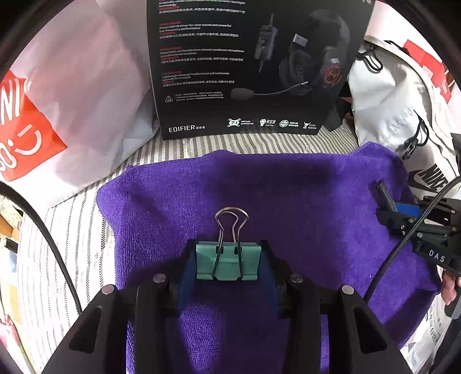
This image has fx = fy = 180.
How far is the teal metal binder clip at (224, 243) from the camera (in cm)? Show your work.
True size ≈ 3.8 cm
Endpoints: (196, 243), (257, 243)
Size in pixels = 257 − 196 = 61 px
Distance = focal length × true size / size in pixels = 180 × 3.8 / 61 = 11.2 cm
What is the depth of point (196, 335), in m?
0.09
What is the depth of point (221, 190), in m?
0.13
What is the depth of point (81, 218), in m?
0.13
